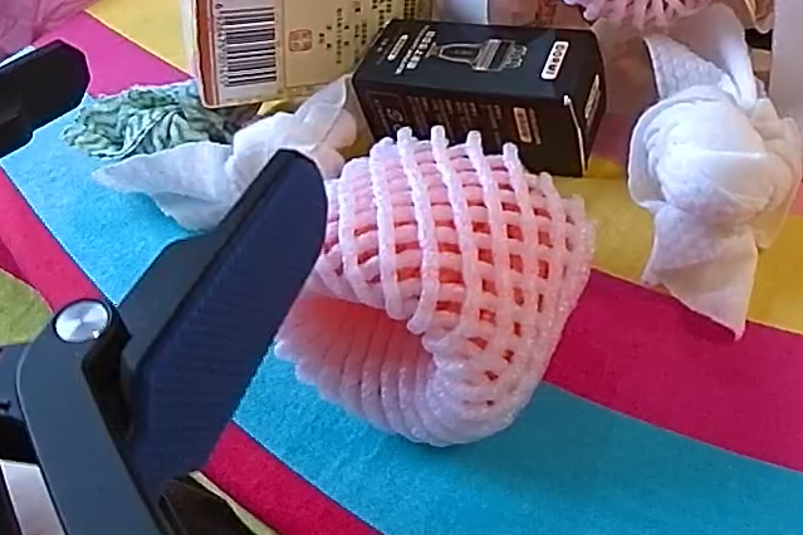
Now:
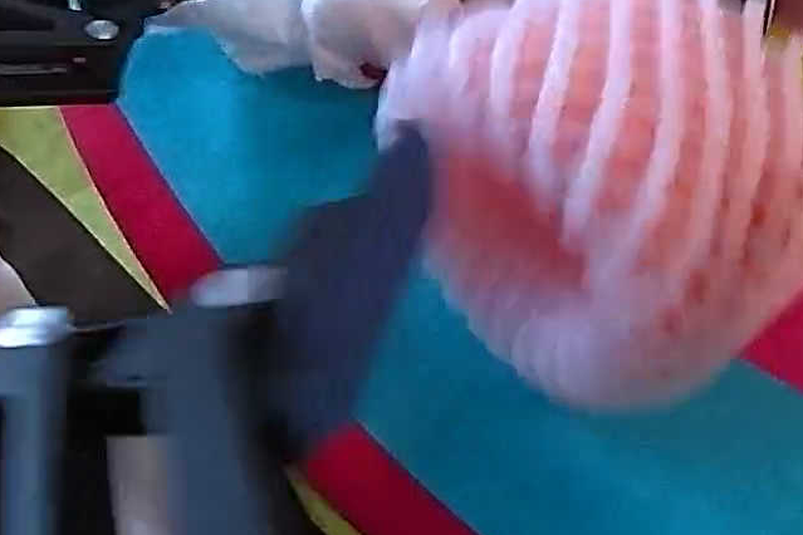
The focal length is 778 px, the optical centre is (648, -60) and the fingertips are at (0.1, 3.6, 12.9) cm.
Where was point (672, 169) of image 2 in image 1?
[474, 274]
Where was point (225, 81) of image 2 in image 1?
[167, 229]
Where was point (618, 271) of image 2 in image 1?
[450, 350]
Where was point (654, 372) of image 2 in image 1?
[486, 414]
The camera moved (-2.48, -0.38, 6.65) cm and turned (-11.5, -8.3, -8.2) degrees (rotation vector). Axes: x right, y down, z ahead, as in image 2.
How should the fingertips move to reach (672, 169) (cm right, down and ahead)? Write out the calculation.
Match in image 1: (474, 274)
Lens distortion: too large to triangulate
Depth by eye: about 11.2 cm
Right of the camera = (x - centre x) * depth / focal length = (672 - 648) * 11.2 / 778 = 0.3 cm
Down from the camera = (y - centre y) * depth / focal length = (169 - (-60)) * 11.2 / 778 = 3.3 cm
From the fingertips = (right, down, depth) - fingertips = (0.3, 3.3, 11.2) - (0.1, 3.6, 12.9) = (0.2, -0.3, -1.7) cm
Between the fingers? yes
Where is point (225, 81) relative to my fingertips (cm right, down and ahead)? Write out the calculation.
Match in image 1: (167, 229)
Lens distortion: too large to triangulate
Depth by eye: about 20.5 cm
Right of the camera: about -12.7 cm
Down from the camera: about 4.2 cm
From the fingertips = (right, down, depth) - fingertips = (-12.7, 4.2, 20.5) - (0.1, 3.6, 12.9) = (-12.8, 0.6, 7.6) cm
Between the fingers? no
